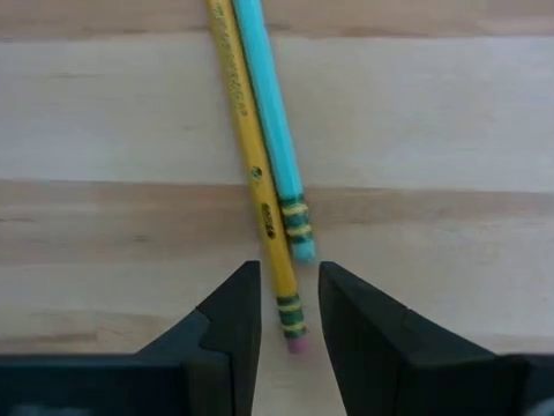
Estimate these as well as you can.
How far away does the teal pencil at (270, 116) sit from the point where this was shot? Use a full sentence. The teal pencil at (270, 116) lies at roughly 0.109 meters from the camera.
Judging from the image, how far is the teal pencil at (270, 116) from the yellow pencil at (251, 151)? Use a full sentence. The Euclidean distance from the teal pencil at (270, 116) to the yellow pencil at (251, 151) measures 0.012 meters.
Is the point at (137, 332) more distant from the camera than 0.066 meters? Yes
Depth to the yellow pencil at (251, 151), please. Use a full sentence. The distance from the camera to the yellow pencil at (251, 151) is 0.112 meters.
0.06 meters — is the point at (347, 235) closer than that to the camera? No
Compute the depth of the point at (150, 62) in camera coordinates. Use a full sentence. The point at (150, 62) lies at roughly 0.110 meters from the camera.
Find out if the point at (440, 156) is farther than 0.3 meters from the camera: No
